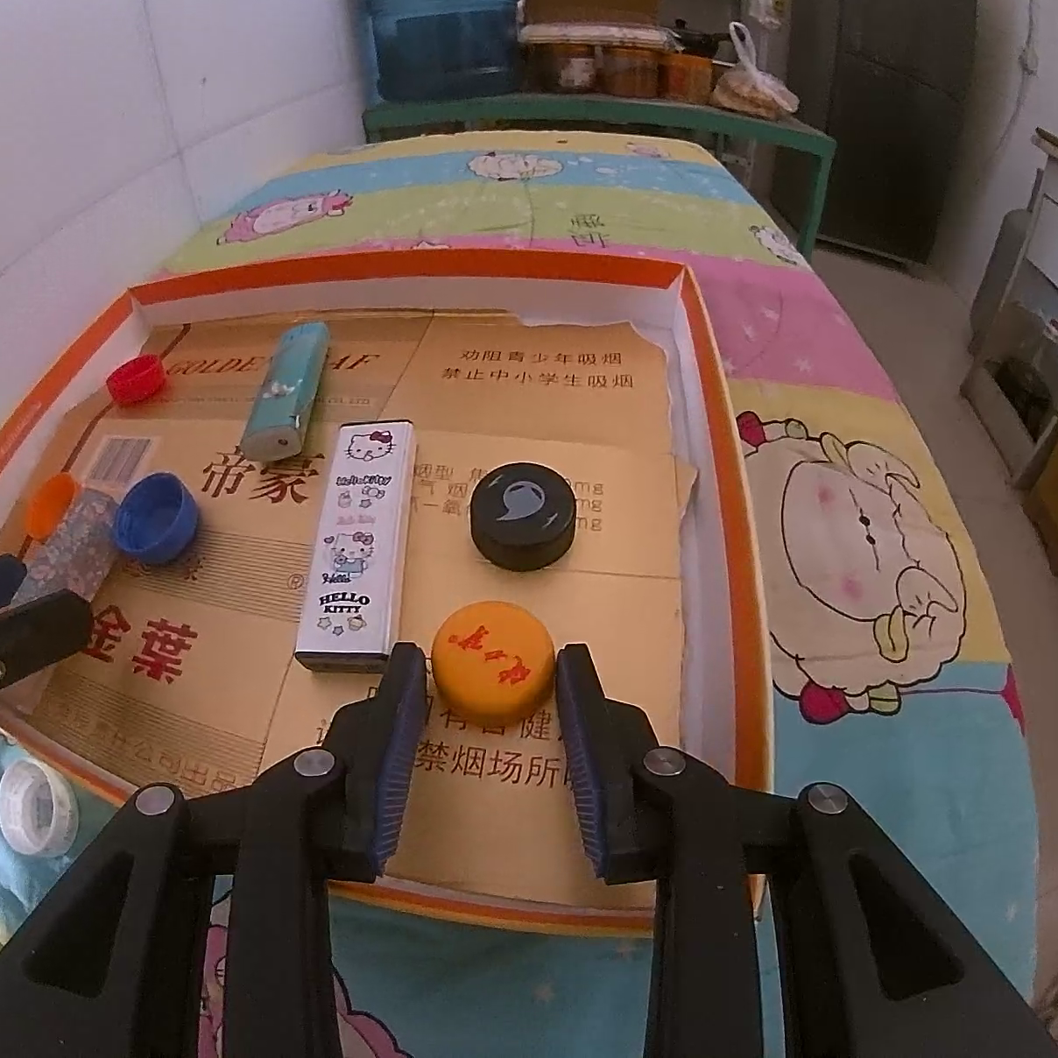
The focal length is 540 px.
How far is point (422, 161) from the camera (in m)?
0.44
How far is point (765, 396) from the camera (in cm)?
19.6
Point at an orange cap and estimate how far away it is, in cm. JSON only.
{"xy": [492, 656], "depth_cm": 12.2}
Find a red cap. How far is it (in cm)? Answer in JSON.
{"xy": [137, 379], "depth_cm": 20.2}
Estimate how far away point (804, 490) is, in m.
0.17
